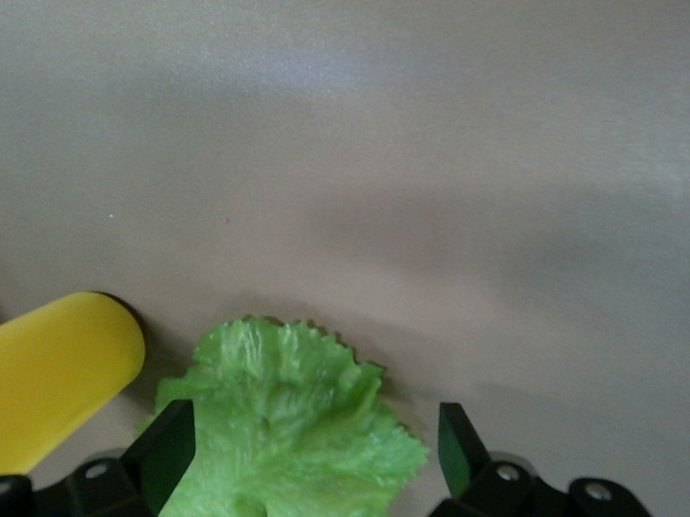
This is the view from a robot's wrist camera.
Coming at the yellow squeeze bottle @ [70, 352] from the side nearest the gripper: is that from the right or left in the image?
Right
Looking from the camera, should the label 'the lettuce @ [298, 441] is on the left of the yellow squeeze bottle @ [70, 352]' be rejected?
Yes
